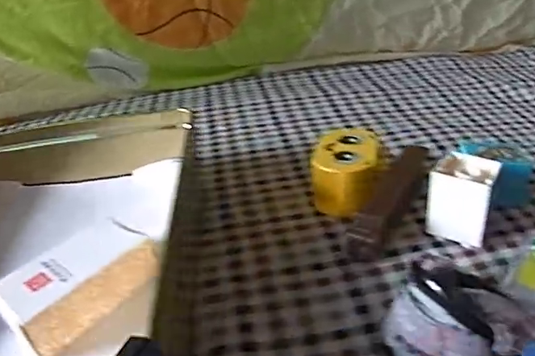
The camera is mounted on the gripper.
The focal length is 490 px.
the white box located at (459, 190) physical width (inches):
1.3
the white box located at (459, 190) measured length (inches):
1.9
